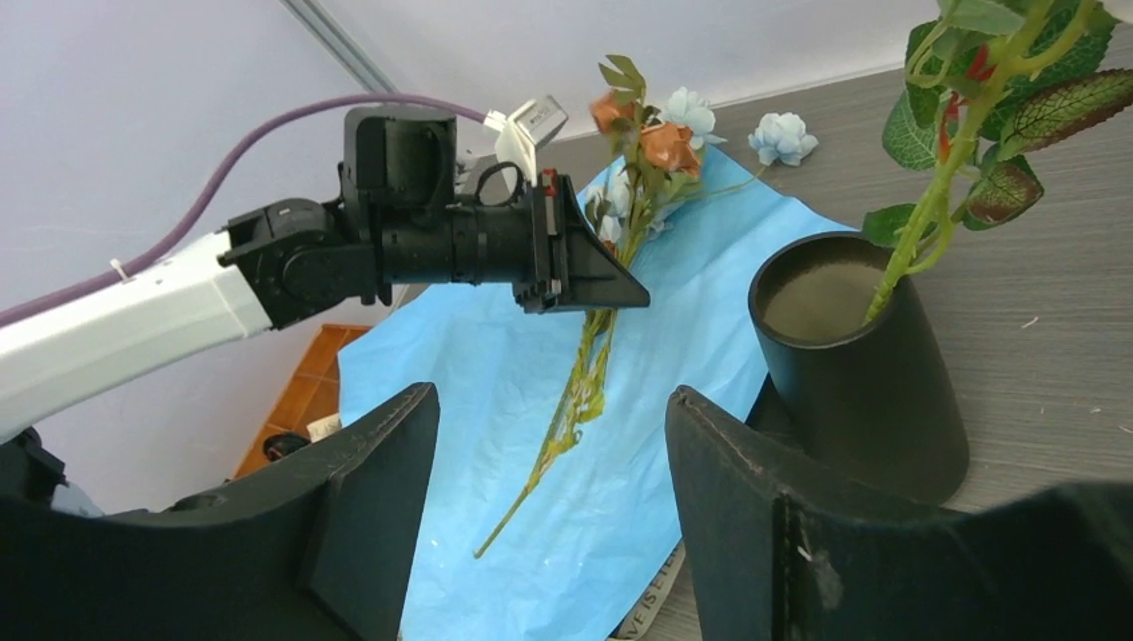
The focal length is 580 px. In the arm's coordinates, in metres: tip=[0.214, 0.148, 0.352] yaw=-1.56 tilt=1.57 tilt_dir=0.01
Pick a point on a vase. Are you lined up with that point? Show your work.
Vase: pixel (859, 383)
Spot straight below the gripper: (840, 637)
Offset right in the picture ~ 0.068 m
Offset up in the picture ~ 0.071 m
Picture right, in the arm's axes = (cos(yaw), sin(yaw)) = (cos(-1.56), sin(-1.56)) = (0.011, -1.000)
Picture up, in the arm's axes = (-sin(yaw), cos(yaw)) = (1.000, 0.011)
Move = offset right * picture right + offset up * picture up = 0.068 * (0.011, -1.000) + 0.071 * (1.000, 0.011) = (0.072, -0.067) m
Target = tip + move = (0.214, 0.148) + (0.072, -0.067) = (0.286, 0.081) m
Distance to move = sqrt(0.072**2 + (-0.067)**2) = 0.098 m
Lined up (within 0.02 m)? 0.098 >= 0.02, so no
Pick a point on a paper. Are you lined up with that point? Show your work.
Paper: pixel (552, 588)
Spot straight below the gripper: (840, 637)
Offset right in the picture ~ -0.219 m
Offset up in the picture ~ 0.062 m
Picture right, in the arm's axes = (cos(yaw), sin(yaw)) = (cos(-1.56), sin(-1.56)) = (0.011, -1.000)
Picture up, in the arm's axes = (-sin(yaw), cos(yaw)) = (1.000, 0.011)
Move = offset right * picture right + offset up * picture up = -0.219 * (0.011, -1.000) + 0.062 * (1.000, 0.011) = (0.060, 0.220) m
Target = tip + move = (0.214, 0.148) + (0.060, 0.220) = (0.274, 0.368) m
Distance to move = sqrt(0.060**2 + 0.220**2) = 0.228 m
Lined up (within 0.02 m)? 0.228 >= 0.02, so no
